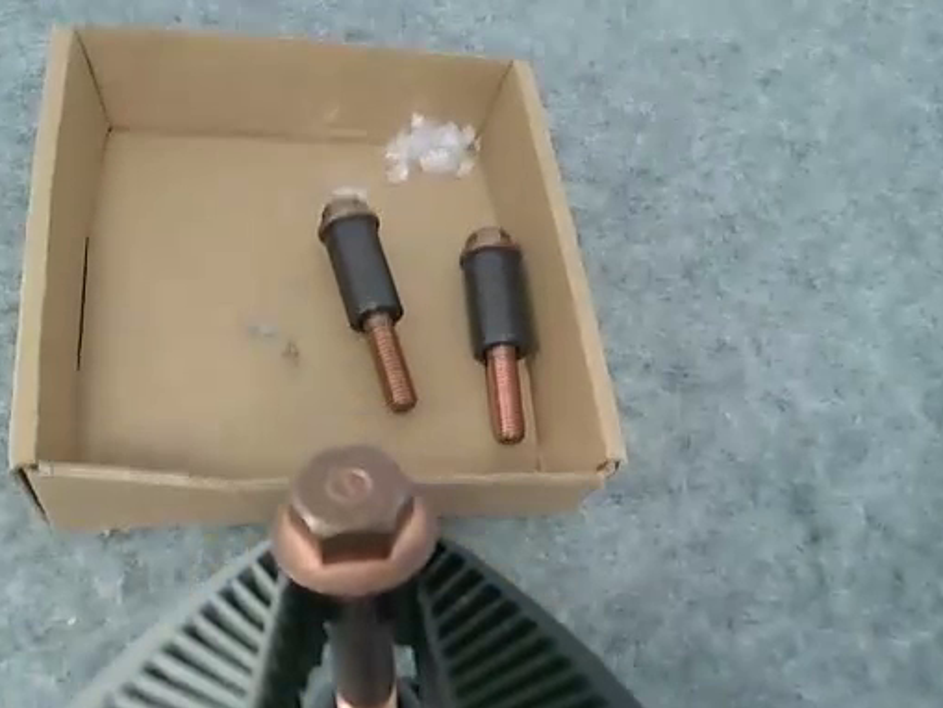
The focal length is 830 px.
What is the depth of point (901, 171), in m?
0.349
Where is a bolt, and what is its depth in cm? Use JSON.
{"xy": [354, 506], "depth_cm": 10.5}
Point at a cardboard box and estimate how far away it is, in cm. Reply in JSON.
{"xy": [43, 299], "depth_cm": 21.2}
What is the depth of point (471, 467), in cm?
25.7
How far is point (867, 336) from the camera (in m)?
0.307
